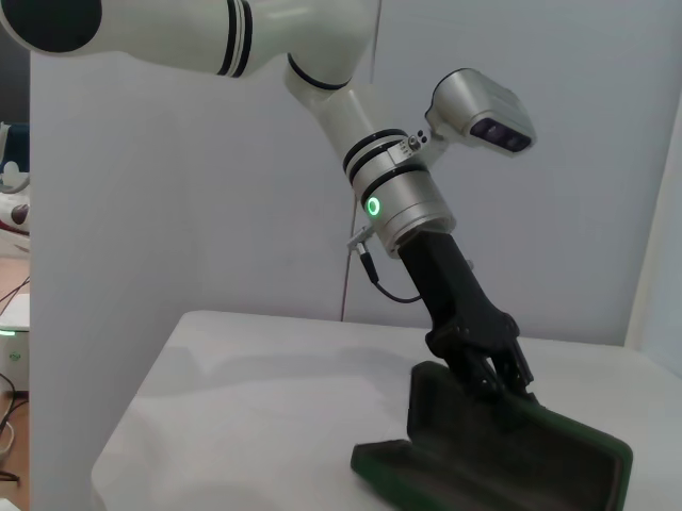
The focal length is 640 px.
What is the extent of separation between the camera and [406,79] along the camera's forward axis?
2.429ft

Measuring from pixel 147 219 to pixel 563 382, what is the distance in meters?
0.498

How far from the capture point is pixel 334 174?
75.9 cm

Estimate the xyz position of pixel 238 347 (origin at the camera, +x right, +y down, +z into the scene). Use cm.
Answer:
(-11.5, 9.4, 67.4)

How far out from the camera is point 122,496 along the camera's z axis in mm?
414

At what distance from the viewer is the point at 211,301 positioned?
2.579 feet

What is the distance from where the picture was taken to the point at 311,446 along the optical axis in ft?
1.635

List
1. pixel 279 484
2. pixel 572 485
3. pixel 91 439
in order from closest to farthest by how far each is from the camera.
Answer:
pixel 572 485 → pixel 279 484 → pixel 91 439

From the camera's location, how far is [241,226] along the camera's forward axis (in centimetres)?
76.7

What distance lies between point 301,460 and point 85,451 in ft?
1.521

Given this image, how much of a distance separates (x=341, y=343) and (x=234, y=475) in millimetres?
286

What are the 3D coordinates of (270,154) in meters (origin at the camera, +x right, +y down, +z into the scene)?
(-0.091, -0.120, 0.749)

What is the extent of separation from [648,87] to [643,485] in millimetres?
480

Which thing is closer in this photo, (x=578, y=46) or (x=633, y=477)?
(x=633, y=477)

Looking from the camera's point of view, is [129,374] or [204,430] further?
[129,374]

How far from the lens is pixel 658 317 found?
781mm

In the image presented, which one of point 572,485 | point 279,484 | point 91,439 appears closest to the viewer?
point 572,485

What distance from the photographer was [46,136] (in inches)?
28.67

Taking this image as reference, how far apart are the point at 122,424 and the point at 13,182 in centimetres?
97.0

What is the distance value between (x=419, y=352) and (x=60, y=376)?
0.439 meters

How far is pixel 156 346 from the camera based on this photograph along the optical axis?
0.796 meters

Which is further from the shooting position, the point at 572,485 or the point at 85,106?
the point at 85,106

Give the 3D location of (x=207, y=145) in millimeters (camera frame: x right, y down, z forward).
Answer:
(-162, -129, 742)
